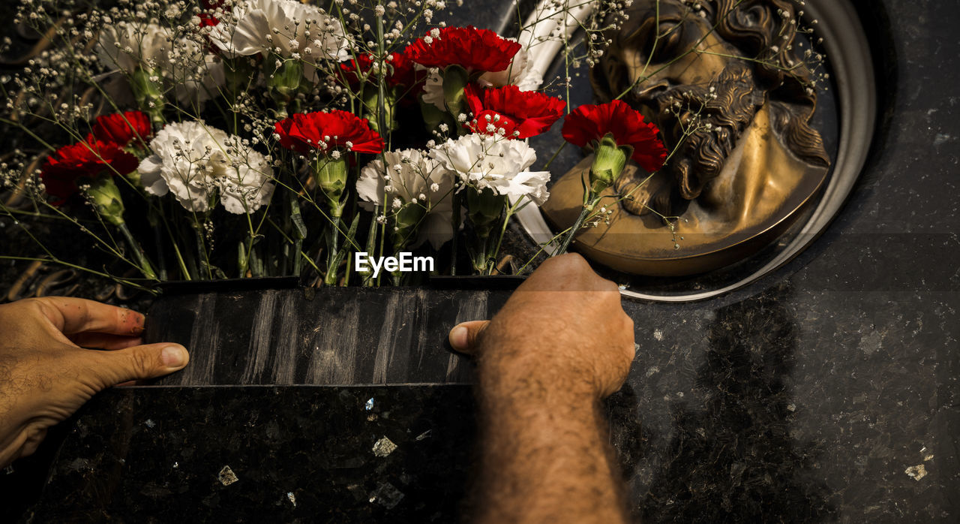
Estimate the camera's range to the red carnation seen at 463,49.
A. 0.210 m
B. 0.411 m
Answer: B
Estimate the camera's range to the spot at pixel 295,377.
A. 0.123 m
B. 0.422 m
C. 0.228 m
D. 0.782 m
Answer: B
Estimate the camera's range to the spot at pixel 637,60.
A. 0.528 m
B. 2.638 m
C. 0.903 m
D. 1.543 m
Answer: A
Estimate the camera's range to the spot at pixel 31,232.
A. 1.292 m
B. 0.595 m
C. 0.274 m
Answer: B
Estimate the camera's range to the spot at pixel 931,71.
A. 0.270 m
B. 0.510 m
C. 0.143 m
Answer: B
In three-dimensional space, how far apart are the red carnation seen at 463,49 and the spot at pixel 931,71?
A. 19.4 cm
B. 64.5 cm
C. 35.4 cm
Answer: C
